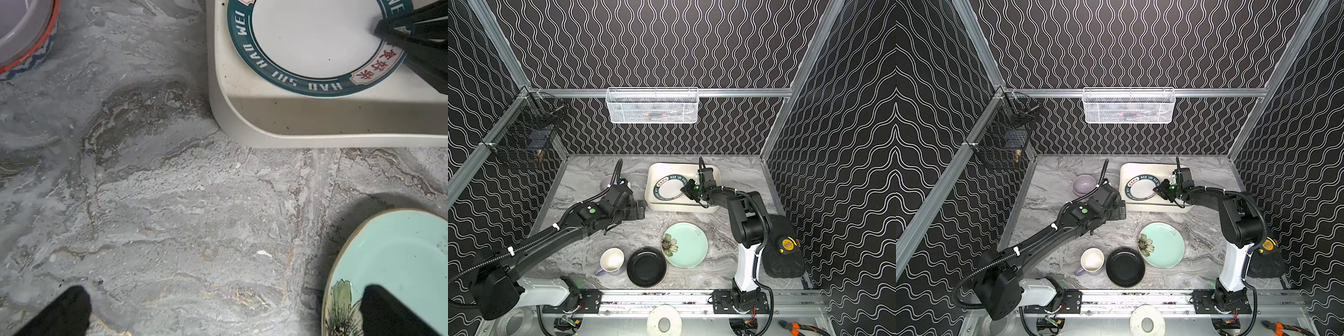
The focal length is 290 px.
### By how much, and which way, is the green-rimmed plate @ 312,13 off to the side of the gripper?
right by 10 cm

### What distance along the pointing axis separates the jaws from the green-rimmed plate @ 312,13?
29 cm

